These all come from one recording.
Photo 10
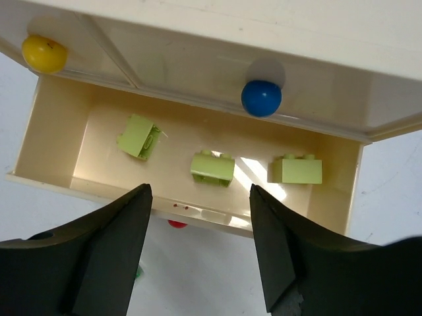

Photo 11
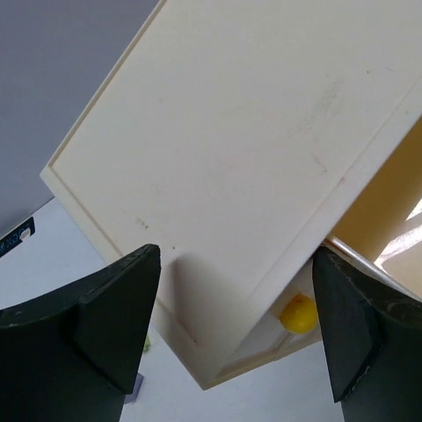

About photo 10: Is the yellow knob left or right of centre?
left
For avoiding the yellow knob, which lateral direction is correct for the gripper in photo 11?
left
